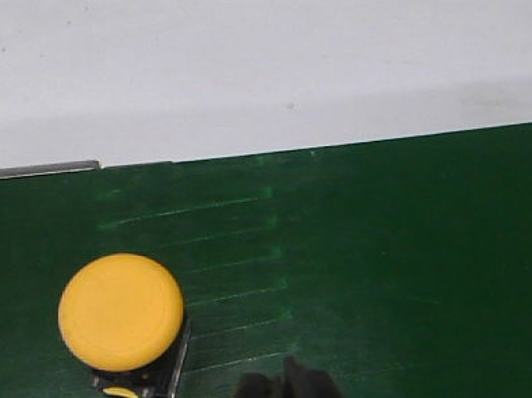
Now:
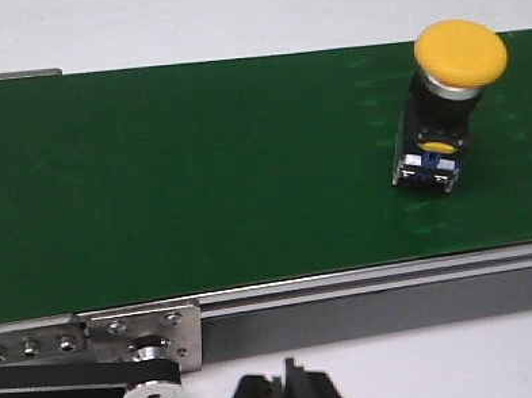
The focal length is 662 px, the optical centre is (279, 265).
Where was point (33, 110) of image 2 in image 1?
[65, 219]
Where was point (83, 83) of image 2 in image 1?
[124, 181]
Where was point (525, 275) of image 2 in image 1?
out of view
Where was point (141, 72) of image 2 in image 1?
[189, 165]
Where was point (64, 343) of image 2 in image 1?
out of view
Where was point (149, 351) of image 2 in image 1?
out of view
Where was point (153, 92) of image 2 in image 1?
[203, 196]
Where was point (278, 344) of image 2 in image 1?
out of view
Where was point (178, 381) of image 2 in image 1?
out of view
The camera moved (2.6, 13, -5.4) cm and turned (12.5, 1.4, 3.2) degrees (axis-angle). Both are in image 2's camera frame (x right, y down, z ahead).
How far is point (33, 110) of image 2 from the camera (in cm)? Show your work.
Match in image 1: (65, 219)
Lens distortion: small
Without the rotation = (65, 219) rotated by (-12.5, -1.4, -3.2) degrees = (46, 377)
Parallax in y = 377 − 110 = 267 px
Pixels from centre = 377 − 265 = 112 px
Depth = (focal length × move down − pixels from centre × move ahead) / parallax = (662 × 13 − 112 × (-5.4)) / 267 = (8606 − (-604.8)) / 267 = 9210.8 / 267 = 34.5 cm
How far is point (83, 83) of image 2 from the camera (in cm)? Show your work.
Match in image 1: (124, 181)
Lens distortion: small
Without the rotation = (124, 181) rotated by (-12.5, -1.4, -3.2) degrees = (107, 335)
Parallax in y = 335 − 83 = 252 px
Pixels from centre = 335 − 265 = 70 px
Depth = (focal length × move down − pixels from centre × move ahead) / parallax = (662 × 13 − 70 × (-5.4)) / 252 = (8606 − (-378)) / 252 = 8984 / 252 = 35.7 cm
